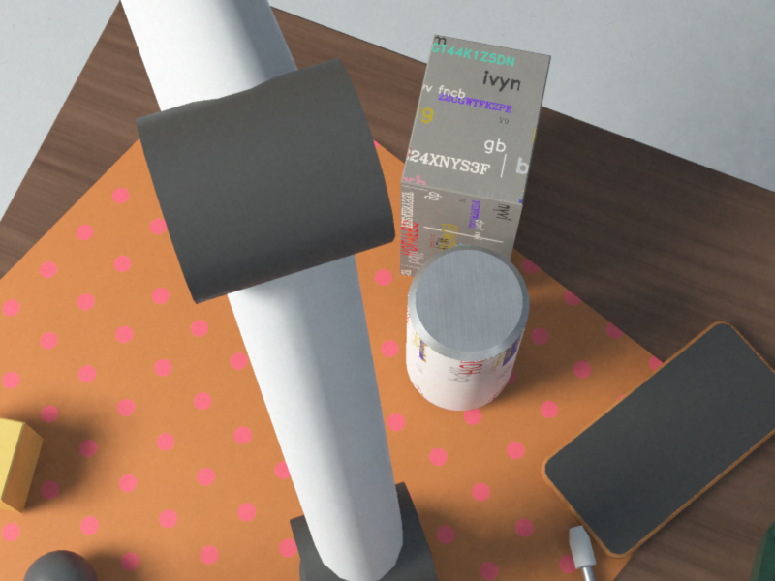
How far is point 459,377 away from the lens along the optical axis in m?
0.768

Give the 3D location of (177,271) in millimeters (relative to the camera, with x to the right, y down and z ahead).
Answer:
(-134, -12, 879)

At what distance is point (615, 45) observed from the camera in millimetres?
1762

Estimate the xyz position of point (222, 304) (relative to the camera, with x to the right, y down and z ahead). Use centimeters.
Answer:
(-10.4, 0.9, 87.1)

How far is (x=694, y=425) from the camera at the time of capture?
836 millimetres

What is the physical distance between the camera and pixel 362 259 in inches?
34.66

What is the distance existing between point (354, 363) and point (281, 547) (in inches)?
13.90

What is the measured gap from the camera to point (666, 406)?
0.840 m

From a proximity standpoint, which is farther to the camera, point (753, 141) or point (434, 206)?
point (753, 141)

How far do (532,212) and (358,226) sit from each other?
1.642 ft

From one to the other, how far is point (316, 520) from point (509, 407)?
0.814ft

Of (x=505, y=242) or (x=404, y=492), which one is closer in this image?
(x=404, y=492)

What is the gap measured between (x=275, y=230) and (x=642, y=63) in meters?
1.430

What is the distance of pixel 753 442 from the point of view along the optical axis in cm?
83.3

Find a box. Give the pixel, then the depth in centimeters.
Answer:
(470, 149), 73.9 centimeters

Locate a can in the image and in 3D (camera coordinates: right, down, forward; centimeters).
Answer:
(464, 326), at (4.1, 1.9, 73.8)

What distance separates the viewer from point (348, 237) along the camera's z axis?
1.332 ft

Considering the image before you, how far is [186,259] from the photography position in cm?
39.3
